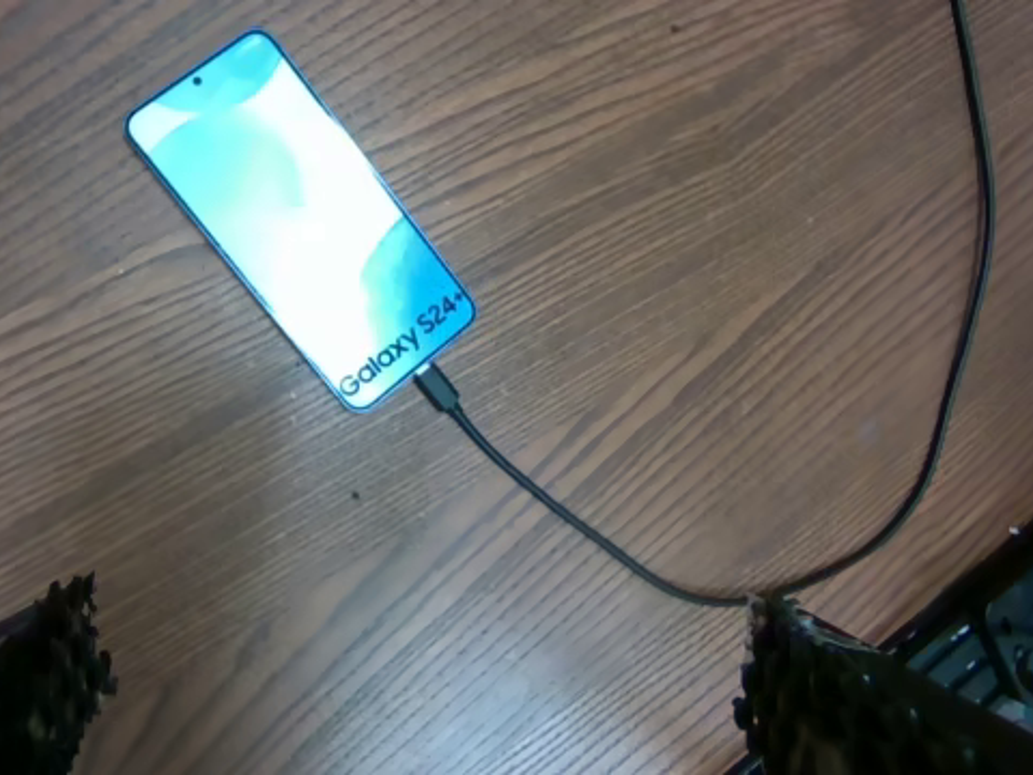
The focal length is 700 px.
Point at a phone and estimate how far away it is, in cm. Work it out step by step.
Pixel: (244, 143)
Endpoints: (188, 73), (420, 365)
Size in the image = sqrt((420 - 188)^2 + (365 - 73)^2) = 373 px
Real size ≈ 15.7 cm
Distance from the camera = focal length * real size / size in the image = 700 * 15.7 / 373 = 29.5 cm
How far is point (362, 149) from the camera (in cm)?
31.7
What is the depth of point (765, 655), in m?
0.09
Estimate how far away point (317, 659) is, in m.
0.32
